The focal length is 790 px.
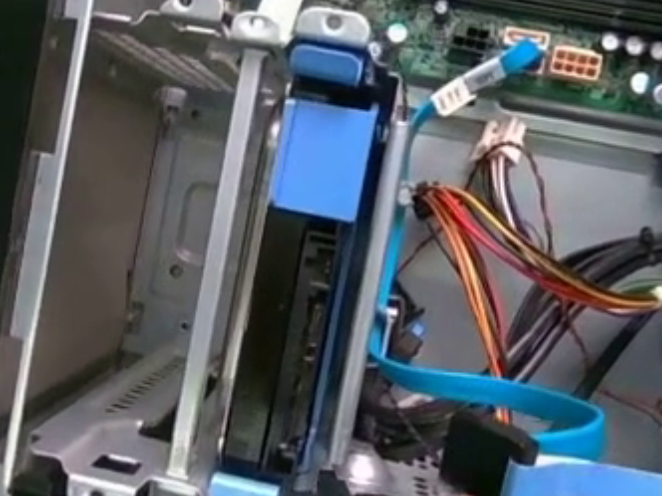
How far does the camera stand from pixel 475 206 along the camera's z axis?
28.7cm

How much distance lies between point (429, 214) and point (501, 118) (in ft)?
0.17

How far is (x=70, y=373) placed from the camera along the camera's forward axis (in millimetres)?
270

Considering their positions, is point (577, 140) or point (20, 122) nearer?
point (20, 122)

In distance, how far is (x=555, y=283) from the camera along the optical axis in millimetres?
272

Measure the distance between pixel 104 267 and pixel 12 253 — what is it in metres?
0.12

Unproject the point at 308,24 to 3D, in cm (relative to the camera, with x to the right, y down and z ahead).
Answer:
(-0.6, -5.3, 18.5)

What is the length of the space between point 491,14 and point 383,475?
18.5cm

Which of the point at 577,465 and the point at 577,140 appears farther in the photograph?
the point at 577,140

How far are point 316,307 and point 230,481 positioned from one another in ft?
0.15

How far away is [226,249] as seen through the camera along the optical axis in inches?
7.69

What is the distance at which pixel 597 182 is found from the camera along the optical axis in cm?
33.5

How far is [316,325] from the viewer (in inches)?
7.72

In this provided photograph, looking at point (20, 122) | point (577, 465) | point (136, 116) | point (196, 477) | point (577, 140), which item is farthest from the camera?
point (577, 140)

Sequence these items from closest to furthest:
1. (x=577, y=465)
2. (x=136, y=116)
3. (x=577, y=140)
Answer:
(x=577, y=465)
(x=136, y=116)
(x=577, y=140)

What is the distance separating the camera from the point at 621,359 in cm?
34.3

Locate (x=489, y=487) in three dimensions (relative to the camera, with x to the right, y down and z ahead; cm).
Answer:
(2.8, 4.3, 14.3)

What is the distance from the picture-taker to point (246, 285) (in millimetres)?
199

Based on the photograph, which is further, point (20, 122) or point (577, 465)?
point (20, 122)

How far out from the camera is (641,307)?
11.03 inches

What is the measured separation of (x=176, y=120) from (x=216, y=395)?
176 millimetres

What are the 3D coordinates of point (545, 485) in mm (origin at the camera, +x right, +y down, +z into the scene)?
(38, 42, 142)

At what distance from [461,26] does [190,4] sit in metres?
0.16
